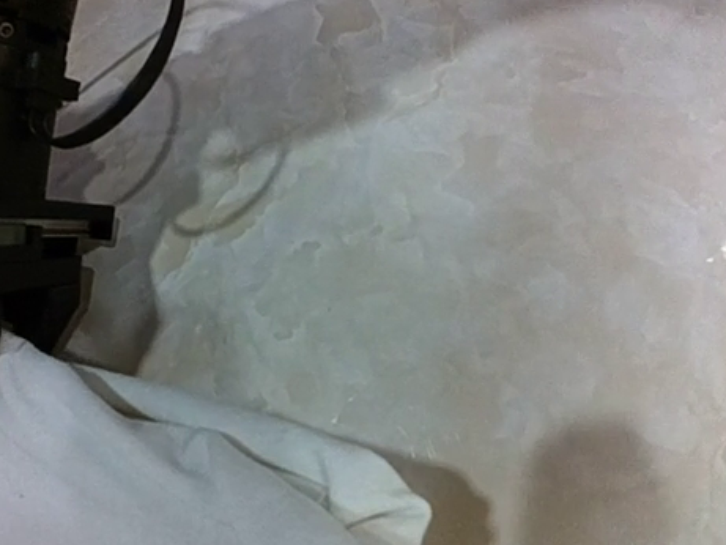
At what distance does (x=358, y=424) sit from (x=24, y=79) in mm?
144

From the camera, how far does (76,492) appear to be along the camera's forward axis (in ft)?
0.474

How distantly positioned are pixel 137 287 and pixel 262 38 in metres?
0.129

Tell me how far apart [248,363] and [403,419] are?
0.176 ft

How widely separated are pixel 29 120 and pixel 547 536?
195mm

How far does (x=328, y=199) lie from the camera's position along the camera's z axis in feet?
0.624

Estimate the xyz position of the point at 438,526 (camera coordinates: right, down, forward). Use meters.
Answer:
(0.023, 0.073, 0.142)

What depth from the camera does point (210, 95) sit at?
0.725 feet

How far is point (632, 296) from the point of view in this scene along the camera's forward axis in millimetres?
160

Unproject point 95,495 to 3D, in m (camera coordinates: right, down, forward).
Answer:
(-0.084, 0.070, 0.144)

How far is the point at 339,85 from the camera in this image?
21.1 centimetres

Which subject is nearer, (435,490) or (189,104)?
(435,490)

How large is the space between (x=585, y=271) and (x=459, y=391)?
0.057m

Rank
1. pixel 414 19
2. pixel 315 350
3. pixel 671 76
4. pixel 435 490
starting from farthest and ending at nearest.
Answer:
pixel 414 19 → pixel 671 76 → pixel 315 350 → pixel 435 490

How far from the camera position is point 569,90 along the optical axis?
0.643 feet

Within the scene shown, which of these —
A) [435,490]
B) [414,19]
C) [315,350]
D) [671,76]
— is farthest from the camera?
[414,19]

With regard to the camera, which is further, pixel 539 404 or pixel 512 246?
pixel 512 246

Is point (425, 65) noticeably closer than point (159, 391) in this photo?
No

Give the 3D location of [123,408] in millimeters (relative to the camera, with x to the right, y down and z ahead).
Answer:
(-76, 44, 156)

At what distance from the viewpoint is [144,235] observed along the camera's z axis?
196mm

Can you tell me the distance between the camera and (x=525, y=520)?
0.455 ft

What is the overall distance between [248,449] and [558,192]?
0.434ft

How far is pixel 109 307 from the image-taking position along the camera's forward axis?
18.5 centimetres
